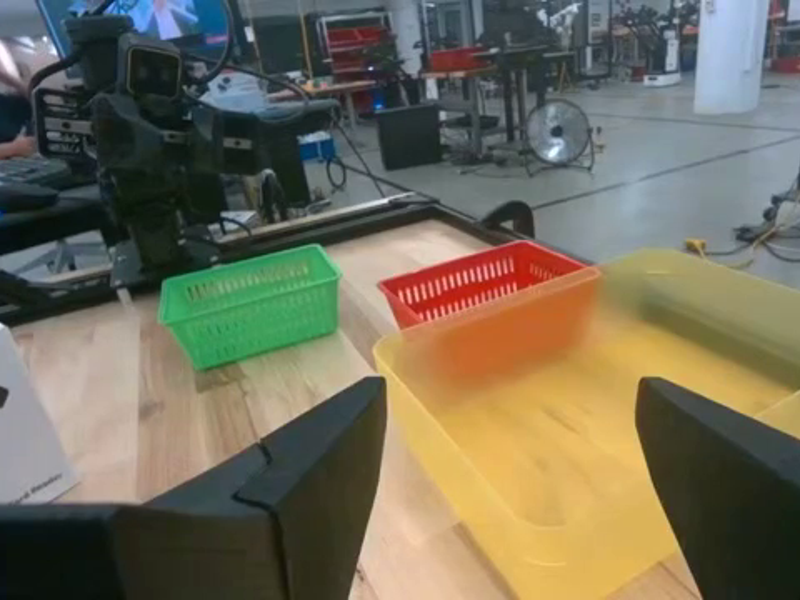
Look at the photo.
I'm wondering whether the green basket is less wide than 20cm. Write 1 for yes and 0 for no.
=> 1
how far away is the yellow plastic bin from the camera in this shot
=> 34.9cm
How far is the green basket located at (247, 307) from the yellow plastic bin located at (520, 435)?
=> 26.0cm
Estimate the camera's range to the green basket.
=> 46.0cm
